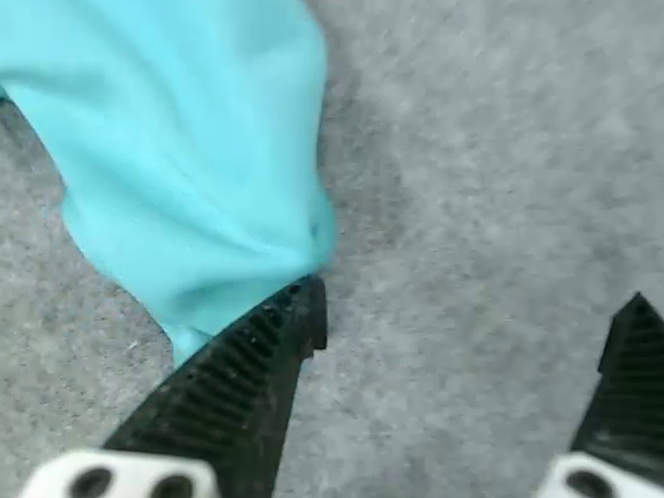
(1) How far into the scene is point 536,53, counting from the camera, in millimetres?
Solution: approximately 228 millimetres
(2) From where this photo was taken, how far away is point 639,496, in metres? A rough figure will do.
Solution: approximately 0.07 metres
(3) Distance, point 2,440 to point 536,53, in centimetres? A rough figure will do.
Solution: approximately 27 centimetres
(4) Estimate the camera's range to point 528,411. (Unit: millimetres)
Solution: approximately 244 millimetres
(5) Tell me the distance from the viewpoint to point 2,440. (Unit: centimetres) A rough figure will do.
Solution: approximately 20 centimetres
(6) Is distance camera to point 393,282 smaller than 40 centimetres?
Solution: yep
